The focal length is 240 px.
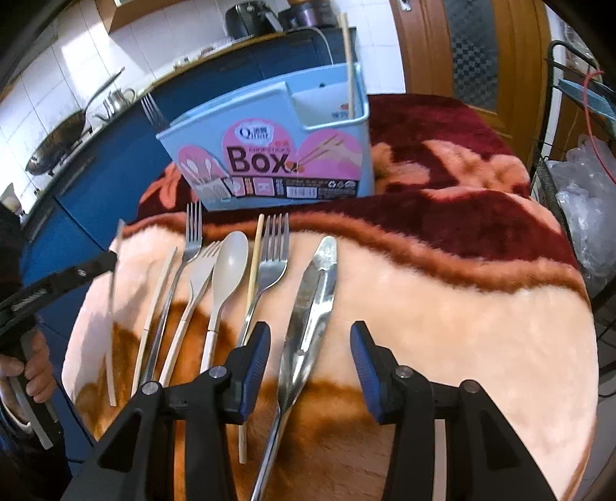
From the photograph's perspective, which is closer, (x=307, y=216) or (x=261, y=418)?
(x=261, y=418)

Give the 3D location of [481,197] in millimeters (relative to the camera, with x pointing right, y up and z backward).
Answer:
(144, 59, -152)

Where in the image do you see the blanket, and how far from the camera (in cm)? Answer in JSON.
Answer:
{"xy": [442, 308], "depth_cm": 12.0}

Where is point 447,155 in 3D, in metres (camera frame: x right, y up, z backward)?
(0.145, 0.118, -0.196)

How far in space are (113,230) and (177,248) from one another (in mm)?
602

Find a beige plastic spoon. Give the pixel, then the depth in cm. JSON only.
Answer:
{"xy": [229, 261], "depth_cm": 17.0}

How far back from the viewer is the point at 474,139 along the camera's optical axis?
20.3 cm

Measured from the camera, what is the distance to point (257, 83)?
168 millimetres

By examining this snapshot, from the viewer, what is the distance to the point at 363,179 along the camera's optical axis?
0.596ft

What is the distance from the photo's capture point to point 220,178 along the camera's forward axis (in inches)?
7.76

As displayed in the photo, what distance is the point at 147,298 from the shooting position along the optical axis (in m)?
0.192

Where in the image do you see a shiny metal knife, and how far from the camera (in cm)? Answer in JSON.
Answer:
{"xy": [312, 301], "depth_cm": 14.5}

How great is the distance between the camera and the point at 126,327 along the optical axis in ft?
0.590

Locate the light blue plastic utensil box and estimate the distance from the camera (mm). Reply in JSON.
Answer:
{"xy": [269, 154], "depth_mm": 168}

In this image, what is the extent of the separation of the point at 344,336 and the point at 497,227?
14.0cm

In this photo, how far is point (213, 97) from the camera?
60.7 cm

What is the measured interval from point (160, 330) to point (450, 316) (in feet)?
0.701

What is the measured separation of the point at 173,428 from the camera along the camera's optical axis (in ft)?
0.201

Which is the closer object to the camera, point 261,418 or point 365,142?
point 261,418

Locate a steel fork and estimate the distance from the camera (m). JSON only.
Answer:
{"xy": [272, 261], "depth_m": 0.165}

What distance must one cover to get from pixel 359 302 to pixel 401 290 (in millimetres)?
27
